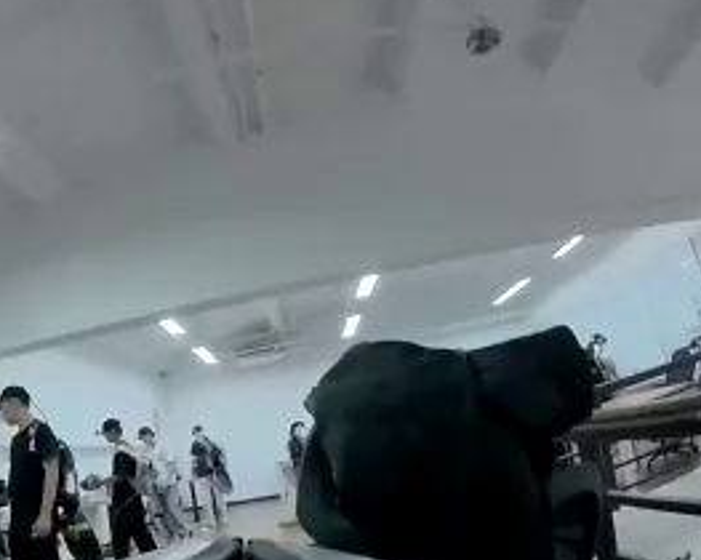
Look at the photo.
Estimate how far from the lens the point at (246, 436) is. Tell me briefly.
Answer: About 542 cm from the camera.
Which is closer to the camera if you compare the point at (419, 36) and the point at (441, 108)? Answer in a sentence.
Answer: The point at (419, 36) is closer to the camera.
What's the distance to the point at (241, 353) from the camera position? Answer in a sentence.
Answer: That's 541 cm.
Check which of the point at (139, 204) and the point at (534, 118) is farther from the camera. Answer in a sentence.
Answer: The point at (534, 118) lies farther out.
